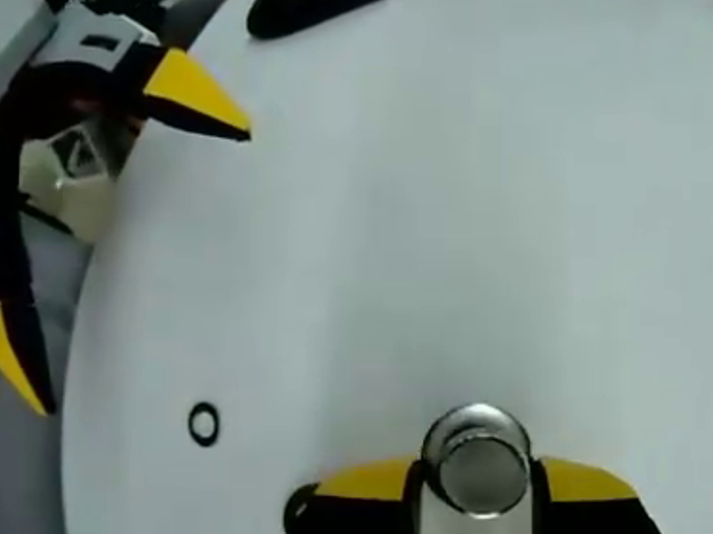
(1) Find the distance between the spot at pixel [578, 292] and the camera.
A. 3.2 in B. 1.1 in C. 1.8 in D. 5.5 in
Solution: D.
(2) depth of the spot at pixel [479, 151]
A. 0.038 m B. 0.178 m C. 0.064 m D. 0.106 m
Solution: B.
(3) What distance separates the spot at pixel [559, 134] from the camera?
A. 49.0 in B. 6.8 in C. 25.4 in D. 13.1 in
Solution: B.
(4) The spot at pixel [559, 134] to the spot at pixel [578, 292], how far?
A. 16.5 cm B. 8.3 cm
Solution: B.
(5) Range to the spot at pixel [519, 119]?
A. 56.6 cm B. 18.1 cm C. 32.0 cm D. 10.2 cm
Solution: B.
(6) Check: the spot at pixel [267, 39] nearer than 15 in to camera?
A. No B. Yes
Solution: B.
